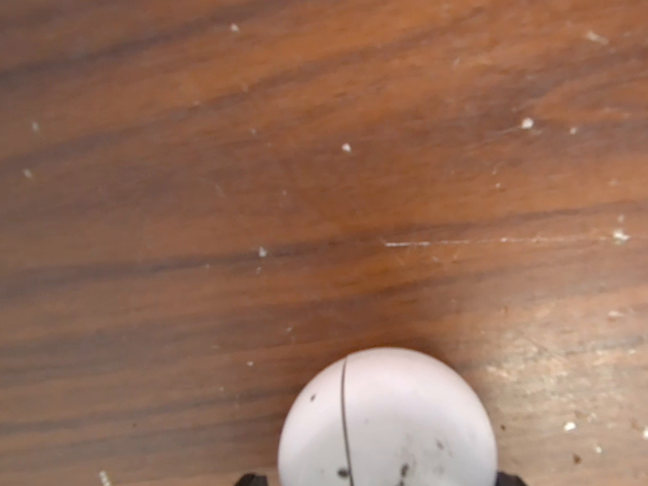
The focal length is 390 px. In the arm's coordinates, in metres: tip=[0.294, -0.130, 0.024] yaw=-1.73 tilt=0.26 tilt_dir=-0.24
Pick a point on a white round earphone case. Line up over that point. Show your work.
White round earphone case: pixel (388, 457)
Spot straight below the gripper: (375, 477)
Gap right in the picture ≈ 0.002 m
Gap up in the picture ≈ 0.017 m
Picture right, in the arm's axes = (cos(yaw), sin(yaw)) = (cos(-1.73), sin(-1.73)) = (-0.159, -0.987)
Picture up, in the arm's axes = (-sin(yaw), cos(yaw)) = (0.987, -0.159)
Move = gap right × picture right + gap up × picture up = 0.002 × (-0.159, -0.987) + 0.017 × (0.987, -0.159) = (0.016, -0.005) m
New position = tip + move = (0.294, -0.130) + (0.016, -0.005) = (0.310, -0.135) m
Length of the move = √(0.016² + (-0.005)²) = 0.017 m
Lined up to begin with (within 0.02 m)? 0.017 < 0.02, so yes
